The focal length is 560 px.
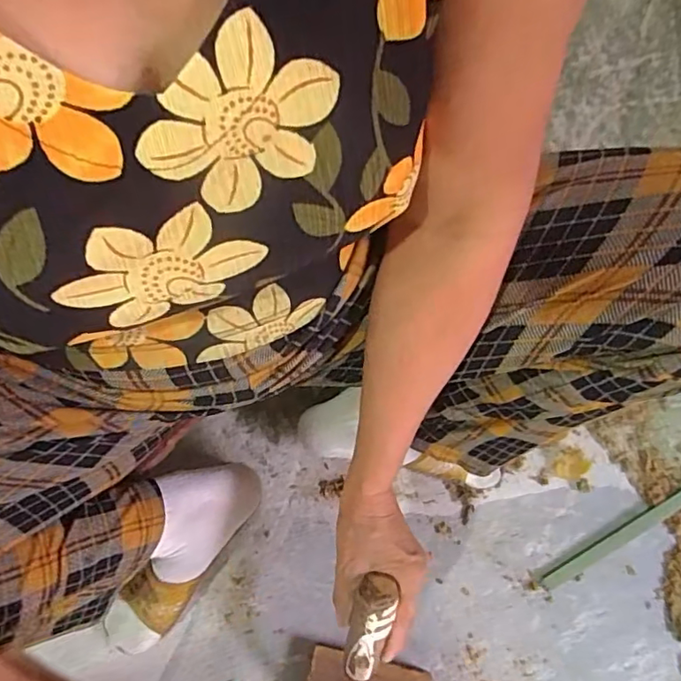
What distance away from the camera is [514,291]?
1.257ft

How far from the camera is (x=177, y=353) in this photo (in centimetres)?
33.1

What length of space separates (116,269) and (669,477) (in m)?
0.618

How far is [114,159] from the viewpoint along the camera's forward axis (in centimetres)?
22.2

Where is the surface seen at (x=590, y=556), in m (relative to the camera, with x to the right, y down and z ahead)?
(0.278, 0.241, 0.580)

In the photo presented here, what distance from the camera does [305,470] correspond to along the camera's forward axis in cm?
62.0

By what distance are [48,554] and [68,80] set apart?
323 millimetres

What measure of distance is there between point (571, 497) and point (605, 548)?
6.7cm

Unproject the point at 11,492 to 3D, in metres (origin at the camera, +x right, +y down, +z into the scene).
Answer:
(-0.215, 0.102, 0.357)

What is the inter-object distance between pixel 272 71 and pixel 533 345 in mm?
249

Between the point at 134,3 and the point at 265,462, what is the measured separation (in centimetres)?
48.5

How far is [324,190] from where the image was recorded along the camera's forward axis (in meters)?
0.257

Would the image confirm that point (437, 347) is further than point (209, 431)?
No

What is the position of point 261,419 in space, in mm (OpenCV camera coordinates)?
(-90, 97, 641)

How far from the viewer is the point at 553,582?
0.569 meters

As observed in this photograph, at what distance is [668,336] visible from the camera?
1.135ft

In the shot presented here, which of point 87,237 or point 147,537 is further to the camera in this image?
point 147,537

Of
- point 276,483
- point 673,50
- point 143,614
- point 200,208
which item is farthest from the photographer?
point 673,50

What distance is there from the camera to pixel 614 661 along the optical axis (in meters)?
0.533

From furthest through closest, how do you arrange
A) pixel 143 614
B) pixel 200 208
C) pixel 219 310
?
pixel 143 614 > pixel 219 310 > pixel 200 208

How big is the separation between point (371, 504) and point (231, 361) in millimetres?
164

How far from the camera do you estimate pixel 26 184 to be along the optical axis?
0.215 metres

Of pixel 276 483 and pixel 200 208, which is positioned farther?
pixel 276 483
